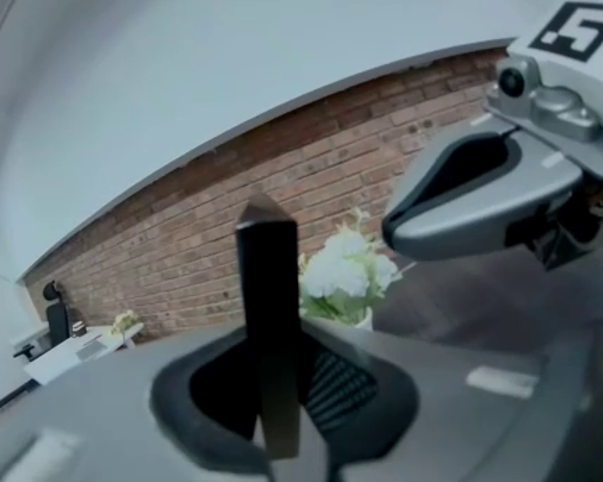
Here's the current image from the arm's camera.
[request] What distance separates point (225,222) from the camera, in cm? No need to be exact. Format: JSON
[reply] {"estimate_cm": 88}
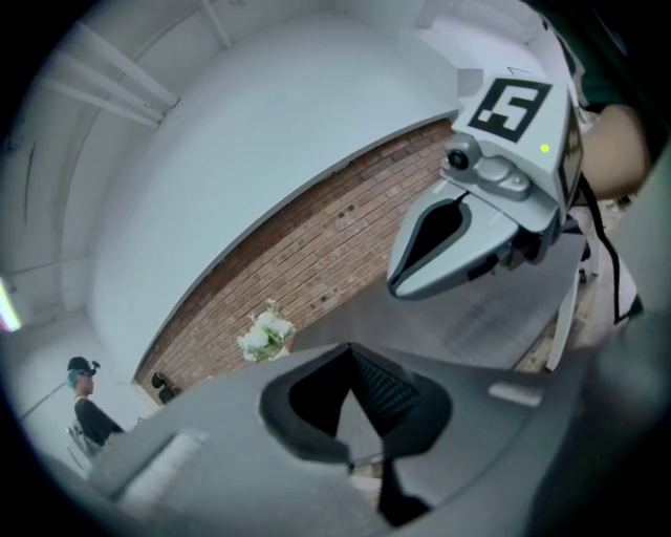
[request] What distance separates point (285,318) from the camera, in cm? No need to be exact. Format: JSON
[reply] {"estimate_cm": 99}
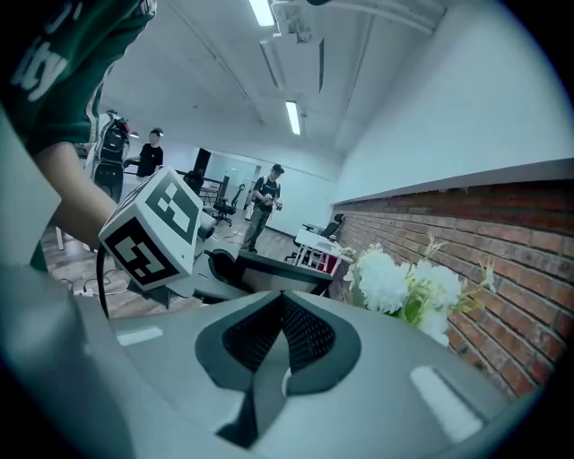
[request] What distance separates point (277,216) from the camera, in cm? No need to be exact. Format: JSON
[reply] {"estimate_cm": 405}
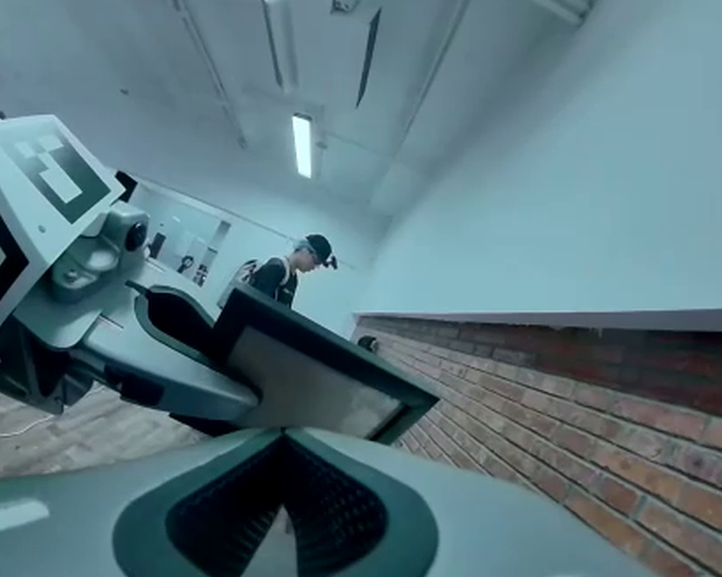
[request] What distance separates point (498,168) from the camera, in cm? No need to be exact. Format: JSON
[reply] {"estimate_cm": 138}
